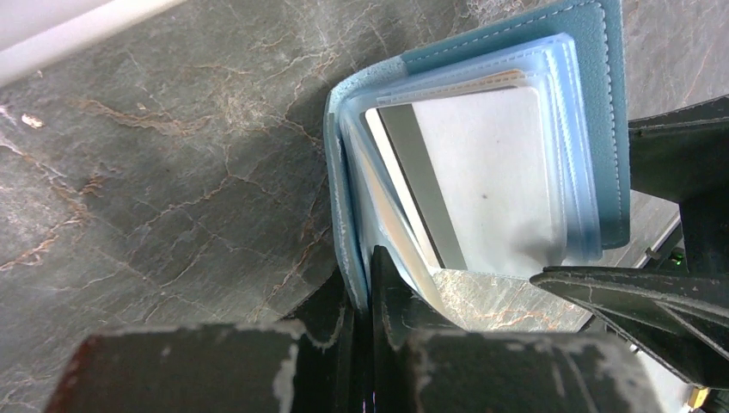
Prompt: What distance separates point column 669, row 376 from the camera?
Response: Point column 669, row 376 sits about 0.549 metres away.

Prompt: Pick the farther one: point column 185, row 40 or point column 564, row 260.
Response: Point column 564, row 260, it's more distant.

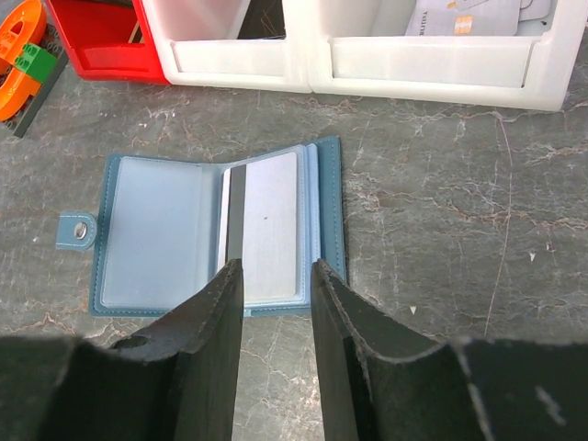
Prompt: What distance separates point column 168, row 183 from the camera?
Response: Point column 168, row 183 sits about 0.252 metres away.

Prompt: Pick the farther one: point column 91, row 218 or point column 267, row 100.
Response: Point column 267, row 100, it's more distant.

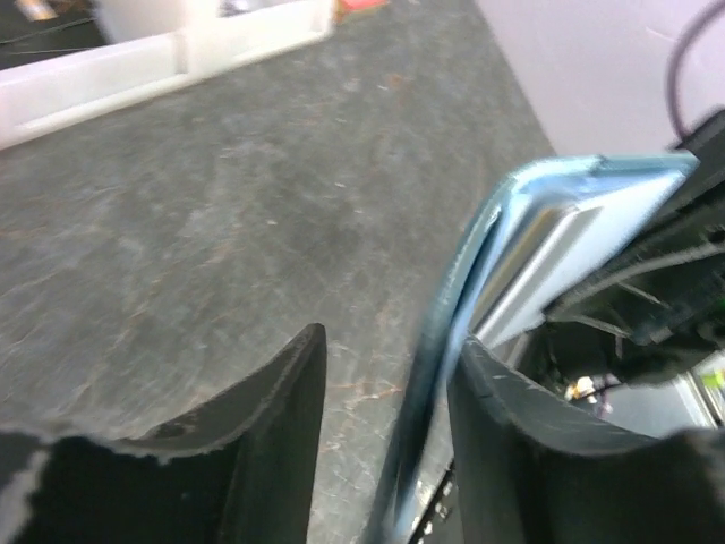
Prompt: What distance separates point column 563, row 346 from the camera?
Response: Point column 563, row 346 sits about 0.476 metres away.

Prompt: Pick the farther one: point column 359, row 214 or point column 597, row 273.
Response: Point column 359, row 214, it's more distant.

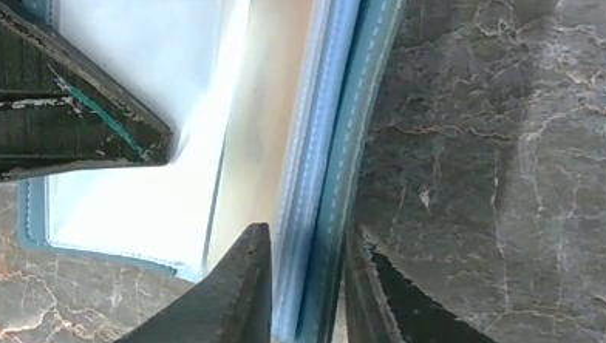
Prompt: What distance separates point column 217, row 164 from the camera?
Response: Point column 217, row 164 sits about 0.213 metres away.

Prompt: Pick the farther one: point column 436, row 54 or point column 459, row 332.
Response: Point column 436, row 54, it's more distant.

